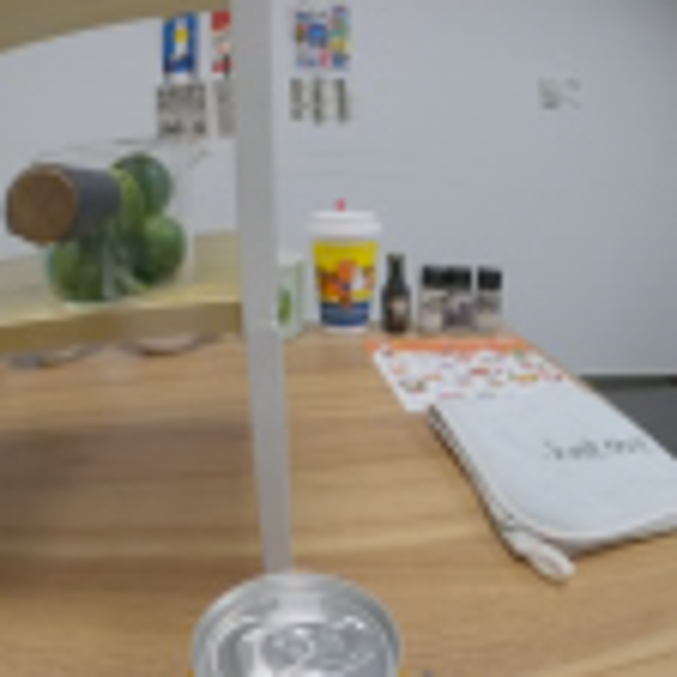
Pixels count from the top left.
What is the distance between the camera and the shelf post @ (256, 208), in m? Roughly is fine. Answer: In this image, the depth of the shelf post @ (256, 208) is roughly 0.15 m.
Report the point-to-point distance between the desk @ (166, 522) and the shelf post @ (256, 208). Measure in m. Roughly is fine. Answer: Straight-line distance, the desk @ (166, 522) to the shelf post @ (256, 208): 0.22 m.
How much is the distance from pixel (438, 601) to pixel (136, 160), in m? Roughly is fine. Answer: A straight line from pixel (438, 601) to pixel (136, 160) would be 0.24 m long.
distance camera the desk @ (166, 522)
Measure in m. Roughly is fine. Answer: The desk @ (166, 522) lies at roughly 0.30 m from the camera.
Checking: how far is pixel (250, 601) from my camera right now, in m? Roughly is fine. Answer: In this image, the depth of pixel (250, 601) is roughly 0.12 m.
Which is further into the scene, pixel (190, 595) or pixel (136, 160)? Answer: Given pixel (190, 595) and pixel (136, 160), the farther one from the lens is pixel (190, 595).
